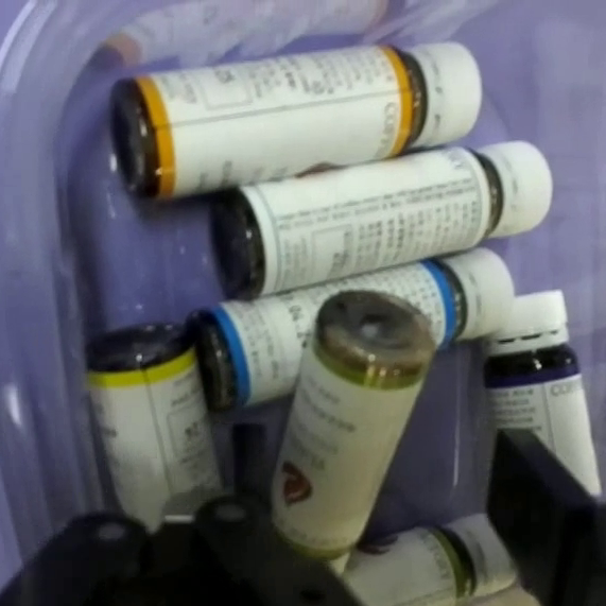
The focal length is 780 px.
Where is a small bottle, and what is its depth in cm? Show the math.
Pixel: (221, 125)
Edges: (289, 56), (304, 172)
Span in pixels = √((304 - 289)² + (172 - 56)²) = 117 px
Real span ≈ 2.3 cm
Depth = focal length × real span / span in pixels = 780 × 2.3 / 117 = 15.3 cm
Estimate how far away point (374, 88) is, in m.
0.162
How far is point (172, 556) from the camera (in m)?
0.121
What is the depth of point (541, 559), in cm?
14.1
